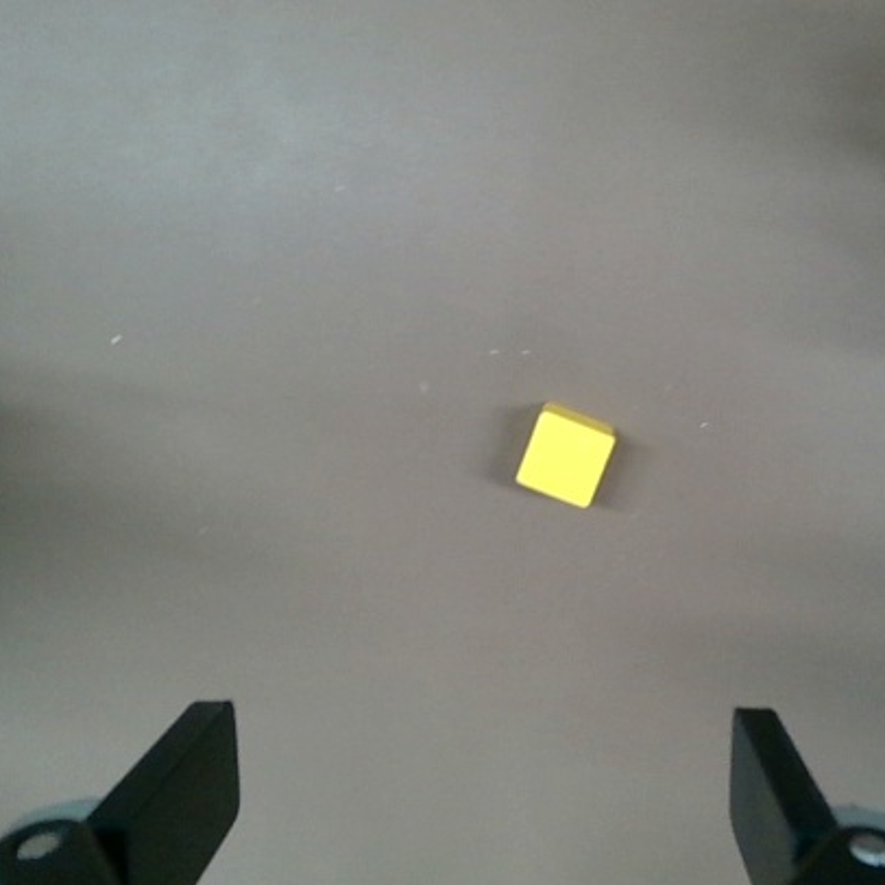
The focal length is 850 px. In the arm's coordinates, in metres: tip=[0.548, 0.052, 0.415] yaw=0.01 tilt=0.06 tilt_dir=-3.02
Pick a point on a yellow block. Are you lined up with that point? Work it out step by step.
Yellow block: at (570, 445)
Spot straight below the gripper: (563, 440)
Gap right in the image: about 0.004 m
Gap up in the image: about -0.003 m
Image right, in the arm's axes = (cos(yaw), sin(yaw)) = (cos(0.01), sin(0.01)) = (1.000, 0.010)
Image up, in the arm's axes = (-sin(yaw), cos(yaw)) = (-0.010, 1.000)
Move = gap right * image right + gap up * image up = 0.004 * (1.000, 0.010) + (-0.003) * (-0.010, 1.000) = (0.004, -0.003) m
Goal = tip + move = (0.548, 0.052) + (0.004, -0.003) = (0.552, 0.049) m
Distance to move = sqrt(0.004^2 + (-0.003)^2) = 0.005 m
Lined up (within 0.02 m)? 0.005 < 0.02, so yes
